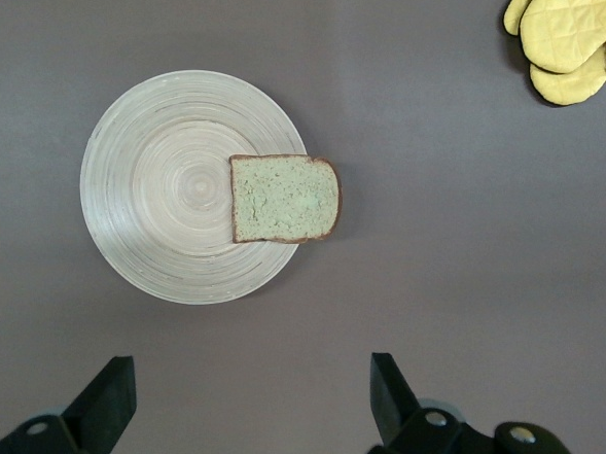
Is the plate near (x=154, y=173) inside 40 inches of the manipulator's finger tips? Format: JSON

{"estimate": true}

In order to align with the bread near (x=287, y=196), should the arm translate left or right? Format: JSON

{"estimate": "right"}

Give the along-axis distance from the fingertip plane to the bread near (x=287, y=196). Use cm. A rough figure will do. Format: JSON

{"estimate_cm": 34}

